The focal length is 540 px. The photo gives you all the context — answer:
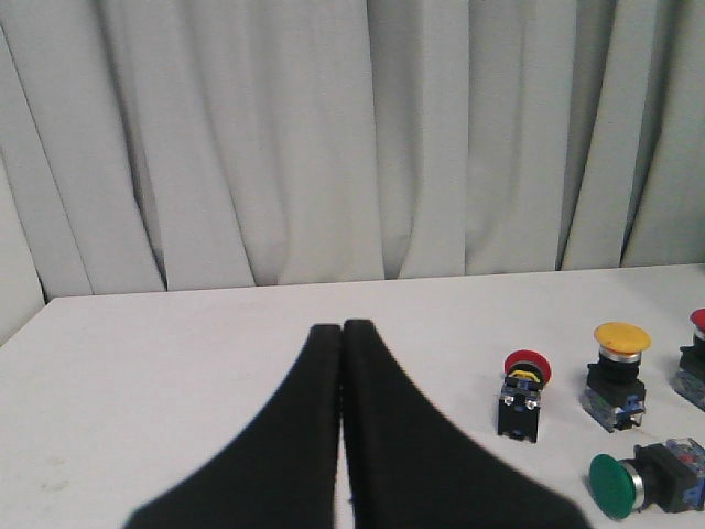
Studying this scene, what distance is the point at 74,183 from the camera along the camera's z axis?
2.062 ft

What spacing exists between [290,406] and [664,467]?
35.4 cm

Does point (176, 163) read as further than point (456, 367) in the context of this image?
Yes

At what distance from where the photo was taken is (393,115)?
2.060ft

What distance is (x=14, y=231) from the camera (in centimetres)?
64.1

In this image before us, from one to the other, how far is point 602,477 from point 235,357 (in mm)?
349

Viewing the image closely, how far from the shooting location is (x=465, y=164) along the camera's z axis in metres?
0.638

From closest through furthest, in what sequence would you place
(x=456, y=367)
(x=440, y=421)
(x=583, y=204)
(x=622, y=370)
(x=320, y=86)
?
1. (x=440, y=421)
2. (x=622, y=370)
3. (x=456, y=367)
4. (x=320, y=86)
5. (x=583, y=204)

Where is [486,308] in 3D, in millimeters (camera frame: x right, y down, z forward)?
(157, 80, 638)

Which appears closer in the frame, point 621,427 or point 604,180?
point 621,427

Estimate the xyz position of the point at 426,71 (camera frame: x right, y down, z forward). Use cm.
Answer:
(7.9, -18.2, 58.5)

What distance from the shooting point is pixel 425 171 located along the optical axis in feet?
2.087

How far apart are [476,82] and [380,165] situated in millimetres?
144

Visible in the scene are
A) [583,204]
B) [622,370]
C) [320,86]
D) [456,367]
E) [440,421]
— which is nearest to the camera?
[440,421]

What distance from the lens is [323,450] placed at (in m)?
0.072

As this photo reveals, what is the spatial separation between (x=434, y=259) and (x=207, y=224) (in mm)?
290

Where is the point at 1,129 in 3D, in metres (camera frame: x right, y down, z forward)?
(-0.386, -0.121, 0.597)

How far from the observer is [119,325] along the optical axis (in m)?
0.627

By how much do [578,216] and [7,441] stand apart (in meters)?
0.644

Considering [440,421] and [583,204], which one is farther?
[583,204]

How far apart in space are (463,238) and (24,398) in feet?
1.668

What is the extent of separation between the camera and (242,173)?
2.107ft

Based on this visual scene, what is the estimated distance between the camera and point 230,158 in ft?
2.080
